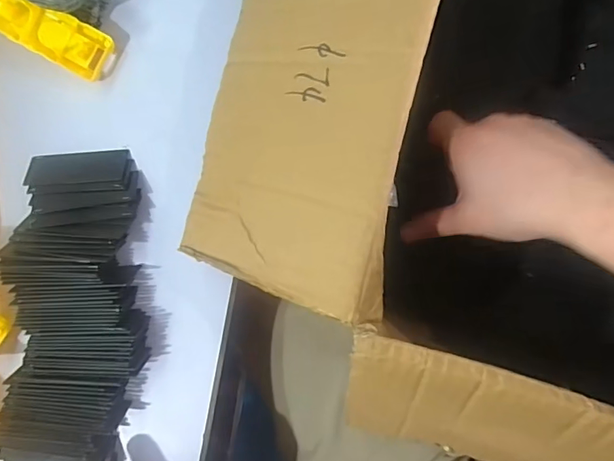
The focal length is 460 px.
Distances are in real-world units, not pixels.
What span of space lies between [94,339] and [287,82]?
25.2 cm

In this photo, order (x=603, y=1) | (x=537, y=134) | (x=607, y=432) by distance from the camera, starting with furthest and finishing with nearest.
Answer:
1. (x=603, y=1)
2. (x=537, y=134)
3. (x=607, y=432)

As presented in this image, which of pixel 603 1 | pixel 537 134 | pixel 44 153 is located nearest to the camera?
pixel 537 134

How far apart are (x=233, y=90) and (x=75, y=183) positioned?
16.8cm

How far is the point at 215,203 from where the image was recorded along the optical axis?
338mm

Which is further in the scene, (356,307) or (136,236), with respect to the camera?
(136,236)

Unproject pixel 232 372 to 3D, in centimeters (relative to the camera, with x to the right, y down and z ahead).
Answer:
(-14.9, 28.1, 91.4)

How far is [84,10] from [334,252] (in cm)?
30.8

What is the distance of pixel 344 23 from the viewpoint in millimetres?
287

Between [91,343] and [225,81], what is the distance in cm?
23.3

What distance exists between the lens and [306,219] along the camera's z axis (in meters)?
0.29

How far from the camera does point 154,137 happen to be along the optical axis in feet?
1.28

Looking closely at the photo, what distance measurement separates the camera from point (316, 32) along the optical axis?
29.7cm

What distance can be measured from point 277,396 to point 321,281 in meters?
0.21

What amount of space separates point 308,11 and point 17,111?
28.3 cm

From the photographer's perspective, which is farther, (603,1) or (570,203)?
(603,1)

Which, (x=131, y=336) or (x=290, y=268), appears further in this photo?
(x=131, y=336)

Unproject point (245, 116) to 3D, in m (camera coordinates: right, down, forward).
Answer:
(-0.044, -0.081, 0.322)

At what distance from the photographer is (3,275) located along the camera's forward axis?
0.38m

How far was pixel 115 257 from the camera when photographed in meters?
0.38

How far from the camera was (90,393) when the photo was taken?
366mm

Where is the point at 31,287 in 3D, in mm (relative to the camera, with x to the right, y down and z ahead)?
(-233, 48, 376)

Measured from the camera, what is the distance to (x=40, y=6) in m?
0.36
